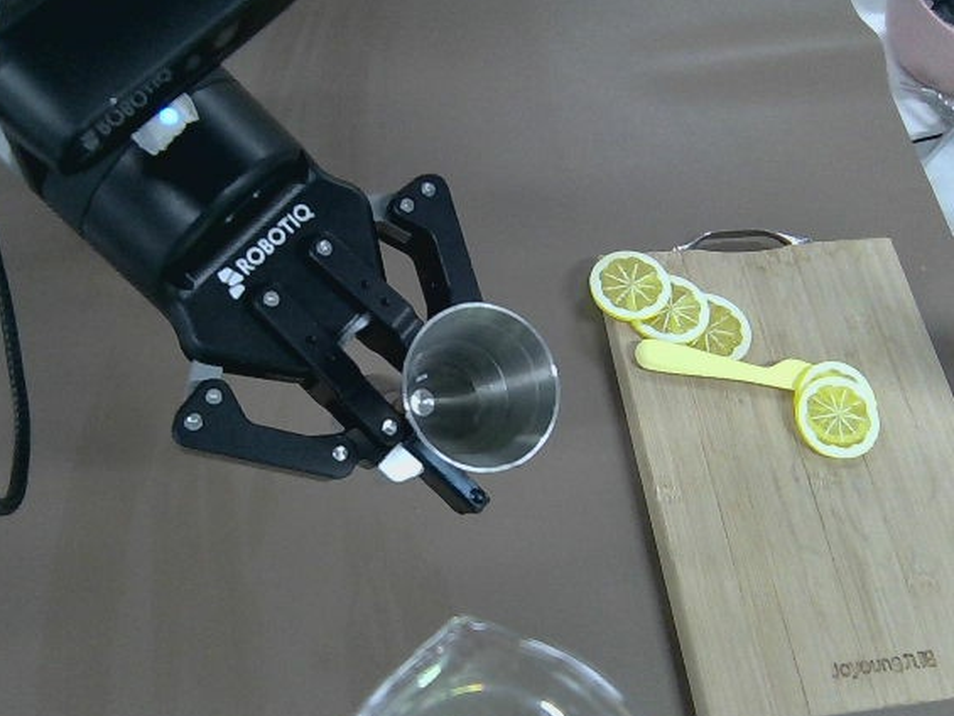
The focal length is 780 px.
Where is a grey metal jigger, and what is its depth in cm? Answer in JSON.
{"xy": [478, 372], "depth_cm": 25.6}
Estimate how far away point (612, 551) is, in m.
0.51
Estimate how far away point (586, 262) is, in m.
0.60
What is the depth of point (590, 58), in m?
0.69
